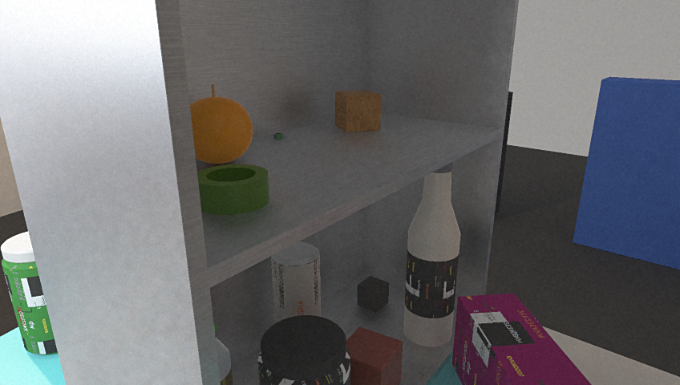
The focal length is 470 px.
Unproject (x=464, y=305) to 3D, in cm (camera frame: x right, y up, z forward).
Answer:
(13.4, -12.2, 50.2)

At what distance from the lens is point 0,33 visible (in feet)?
0.888

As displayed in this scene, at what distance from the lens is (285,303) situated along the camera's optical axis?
0.503 m

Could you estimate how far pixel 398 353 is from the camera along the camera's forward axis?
487mm

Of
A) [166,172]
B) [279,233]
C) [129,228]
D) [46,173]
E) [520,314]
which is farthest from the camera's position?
[520,314]

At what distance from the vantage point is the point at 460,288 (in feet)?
2.069

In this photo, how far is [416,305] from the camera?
55.3 cm

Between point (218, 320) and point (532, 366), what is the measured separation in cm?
31.4

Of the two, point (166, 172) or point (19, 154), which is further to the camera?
point (19, 154)

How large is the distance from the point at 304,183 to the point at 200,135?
95mm

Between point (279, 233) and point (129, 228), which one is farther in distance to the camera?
point (279, 233)

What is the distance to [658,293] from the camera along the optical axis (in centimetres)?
214.0

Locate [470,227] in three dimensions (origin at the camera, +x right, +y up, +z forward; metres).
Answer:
(0.167, -0.045, 0.598)

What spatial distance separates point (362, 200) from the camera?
0.327 m

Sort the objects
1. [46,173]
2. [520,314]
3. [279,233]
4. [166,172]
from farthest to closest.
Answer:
[520,314]
[46,173]
[279,233]
[166,172]

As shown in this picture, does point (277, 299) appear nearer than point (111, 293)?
No

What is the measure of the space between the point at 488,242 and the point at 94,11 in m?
0.505

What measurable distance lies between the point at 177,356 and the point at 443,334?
389mm

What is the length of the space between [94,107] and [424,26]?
43.2 cm

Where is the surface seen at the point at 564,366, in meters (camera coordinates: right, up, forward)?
(0.198, -0.153, 0.411)

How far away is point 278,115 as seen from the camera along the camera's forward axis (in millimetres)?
513

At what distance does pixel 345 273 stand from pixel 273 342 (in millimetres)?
287

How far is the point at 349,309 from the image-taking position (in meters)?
0.640
